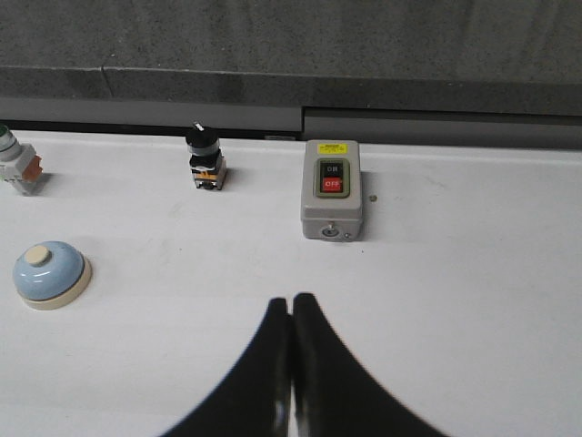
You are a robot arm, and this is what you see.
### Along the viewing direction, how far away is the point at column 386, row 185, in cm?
Close to 50.1 cm.

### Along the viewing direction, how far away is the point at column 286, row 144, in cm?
Close to 55.2 cm.

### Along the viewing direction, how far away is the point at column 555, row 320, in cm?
Close to 38.7 cm.

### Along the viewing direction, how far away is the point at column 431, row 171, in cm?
Close to 51.4 cm.

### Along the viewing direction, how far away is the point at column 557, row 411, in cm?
Close to 33.7 cm.

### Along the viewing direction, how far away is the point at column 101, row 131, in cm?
Close to 58.4 cm.

